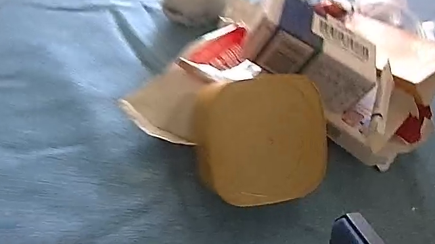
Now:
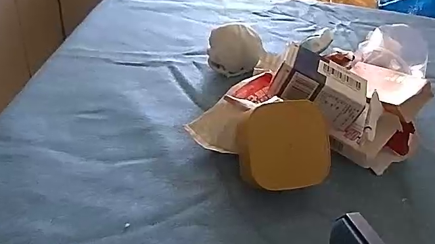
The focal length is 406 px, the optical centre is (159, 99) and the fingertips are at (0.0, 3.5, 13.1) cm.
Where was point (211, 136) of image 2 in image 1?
[159, 116]
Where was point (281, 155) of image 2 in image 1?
[259, 155]
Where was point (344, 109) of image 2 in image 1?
[346, 86]
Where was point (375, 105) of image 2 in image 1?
[386, 81]
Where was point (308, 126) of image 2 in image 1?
[299, 114]
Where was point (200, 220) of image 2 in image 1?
out of view
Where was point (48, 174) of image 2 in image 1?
out of view
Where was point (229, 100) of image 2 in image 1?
[185, 67]
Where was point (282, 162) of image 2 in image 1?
[259, 166]
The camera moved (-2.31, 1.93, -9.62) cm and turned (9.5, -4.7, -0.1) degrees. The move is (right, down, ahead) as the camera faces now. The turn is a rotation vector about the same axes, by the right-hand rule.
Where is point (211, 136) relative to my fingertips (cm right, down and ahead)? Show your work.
Same point in image 1: (159, 116)
Lens distortion: small
Corrected for the turn = (159, 116) rotated by (-9.5, 4.7, 0.1) degrees = (193, 185)
Shift in y = 185 - 136 = 49 px
Pixels from centre = 185 - 99 = 86 px
Depth = (focal length · move down - pixels from centre · move ahead) / shift = (406 · 1.93 - 86 · (-9.62)) / 49 = (783.58 - (-827.32)) / 49 = 1610.9 / 49 = 32.9 cm
Right of the camera = (x - centre x) · depth / focal length = (211 - 159) · 32.9 / 406 = 4.2 cm
Down from the camera = (y - centre y) · depth / focal length = (136 - 99) · 32.9 / 406 = 3.0 cm
From the fingertips = (right, down, depth) - fingertips = (4.2, 3.0, 32.9) - (0.0, 3.5, 13.1) = (4.2, -0.5, 19.8) cm
Between the fingers? no
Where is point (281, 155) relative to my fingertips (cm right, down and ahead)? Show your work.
Same point in image 1: (259, 155)
Lens distortion: small
Corrected for the turn = (259, 155) rotated by (-9.5, 4.7, 0.1) degrees = (300, 228)
Shift in y = 228 - 155 = 73 px
Pixels from centre = 228 - 99 = 129 px
Depth = (focal length · move down - pixels from centre · move ahead) / shift = (406 · 1.93 - 129 · (-9.62)) / 73 = (783.58 - (-1240.98)) / 73 = 2024.56 / 73 = 27.7 cm
Right of the camera ≈ 8.7 cm
Down from the camera ≈ 4.0 cm
From the fingertips = (right, down, depth) - fingertips = (8.7, 4.0, 27.7) - (0.0, 3.5, 13.1) = (8.7, 0.5, 14.6) cm
Between the fingers? no
